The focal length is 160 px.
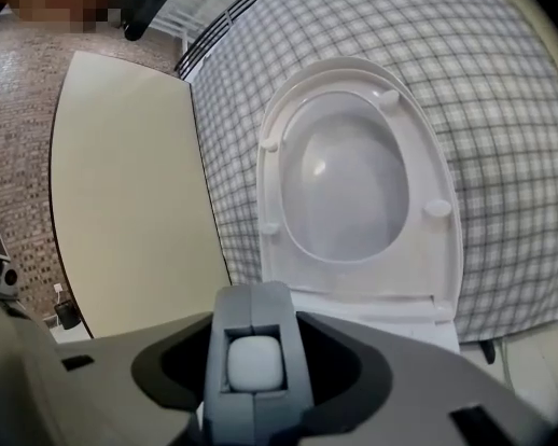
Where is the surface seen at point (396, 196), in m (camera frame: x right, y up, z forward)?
(0.214, 0.049, 0.266)

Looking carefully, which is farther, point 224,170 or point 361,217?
point 224,170

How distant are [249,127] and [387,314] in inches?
31.71

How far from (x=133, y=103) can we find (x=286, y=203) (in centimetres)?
109.5

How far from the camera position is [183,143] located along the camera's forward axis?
888 mm

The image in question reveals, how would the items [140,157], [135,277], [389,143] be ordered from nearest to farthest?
[389,143], [135,277], [140,157]

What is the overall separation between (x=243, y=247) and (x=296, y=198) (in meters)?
0.598

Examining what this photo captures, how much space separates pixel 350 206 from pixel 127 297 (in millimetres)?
932

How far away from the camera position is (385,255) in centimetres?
23.4

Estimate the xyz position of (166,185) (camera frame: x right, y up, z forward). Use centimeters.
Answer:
(-62.6, 21.8, 77.5)

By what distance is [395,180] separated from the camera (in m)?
0.265

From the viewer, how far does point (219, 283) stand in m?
0.983

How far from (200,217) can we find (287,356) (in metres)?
1.021

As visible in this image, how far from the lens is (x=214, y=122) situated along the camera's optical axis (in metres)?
0.840

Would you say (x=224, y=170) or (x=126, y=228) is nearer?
(x=126, y=228)

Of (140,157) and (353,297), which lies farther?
(140,157)

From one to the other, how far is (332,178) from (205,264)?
889mm

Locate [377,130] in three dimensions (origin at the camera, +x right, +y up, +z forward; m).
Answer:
(0.191, 0.175, 0.270)

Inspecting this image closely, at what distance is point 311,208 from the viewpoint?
1.187 ft

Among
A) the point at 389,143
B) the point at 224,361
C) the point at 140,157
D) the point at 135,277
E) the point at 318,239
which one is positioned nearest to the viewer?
the point at 224,361

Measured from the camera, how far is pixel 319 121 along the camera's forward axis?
337mm

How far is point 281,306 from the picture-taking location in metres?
0.077

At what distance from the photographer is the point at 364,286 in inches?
10.08
